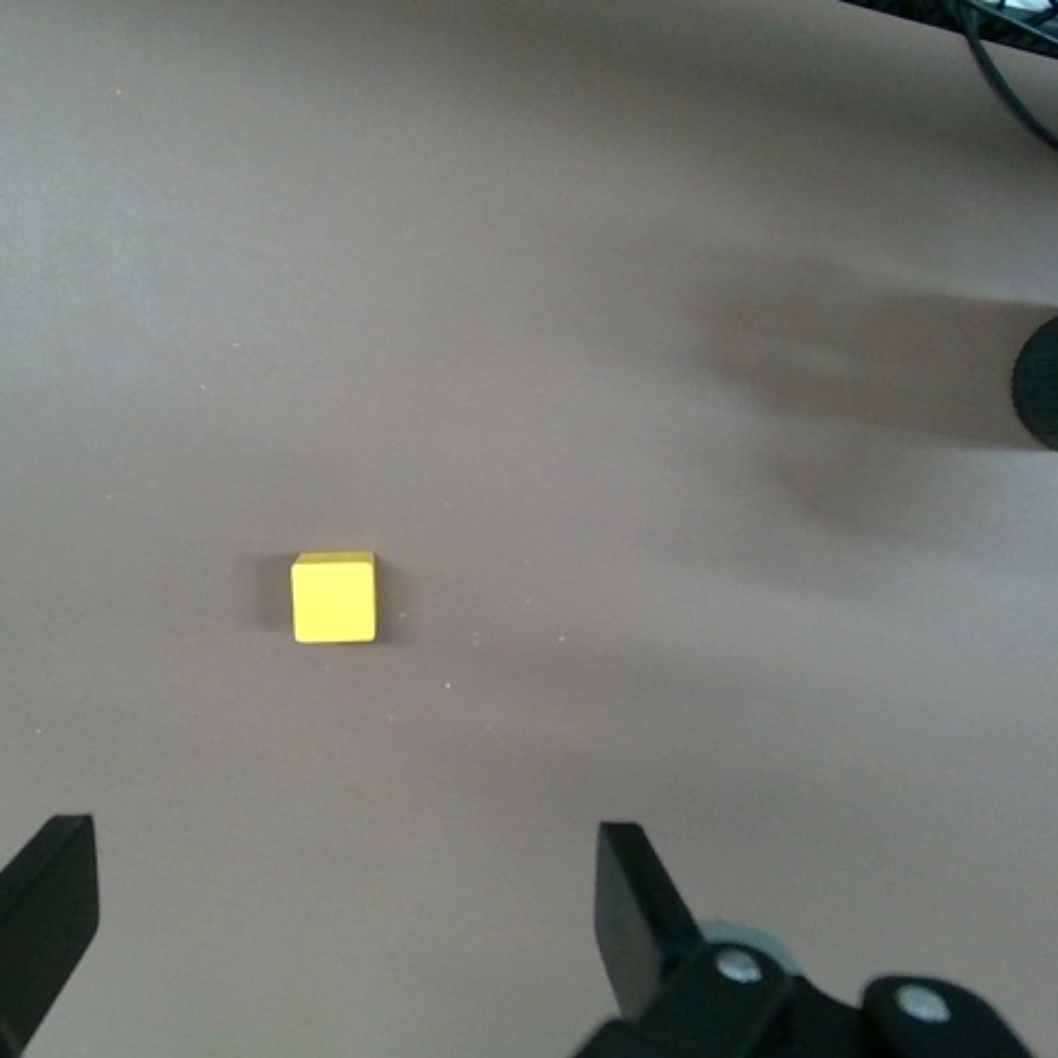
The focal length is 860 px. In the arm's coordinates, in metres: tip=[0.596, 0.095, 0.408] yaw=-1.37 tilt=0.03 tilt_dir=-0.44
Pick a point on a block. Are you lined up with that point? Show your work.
Block: at (333, 583)
Spot straight below the gripper: (379, 563)
Offset right in the image ≈ -0.026 m
Offset up in the image ≈ -0.005 m
Image right, in the arm's axes = (cos(yaw), sin(yaw)) = (cos(-1.37), sin(-1.37)) = (0.199, -0.980)
Image up, in the arm's axes = (-sin(yaw), cos(yaw)) = (0.980, 0.199)
Move = offset right × image right + offset up × image up = -0.026 × (0.199, -0.980) + (-0.005) × (0.980, 0.199) = (-0.010, 0.024) m
New position = tip + move = (0.596, 0.095) + (-0.010, 0.024) = (0.586, 0.119) m
Distance to move = √((-0.010)² + 0.024²) = 0.026 m
Lined up (within 0.02 m)? 0.026 ≥ 0.02, so no
